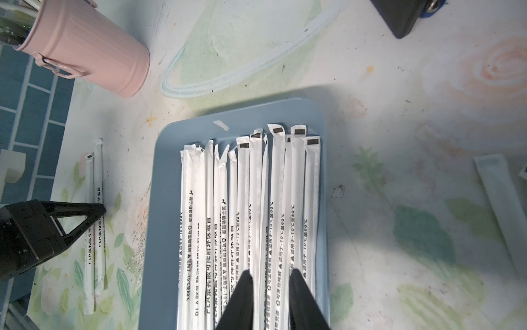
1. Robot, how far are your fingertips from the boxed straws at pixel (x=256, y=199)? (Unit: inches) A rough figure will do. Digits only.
4
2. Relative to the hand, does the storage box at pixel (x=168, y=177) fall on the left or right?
left
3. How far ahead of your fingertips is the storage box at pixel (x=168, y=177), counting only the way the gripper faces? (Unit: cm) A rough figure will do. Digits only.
13
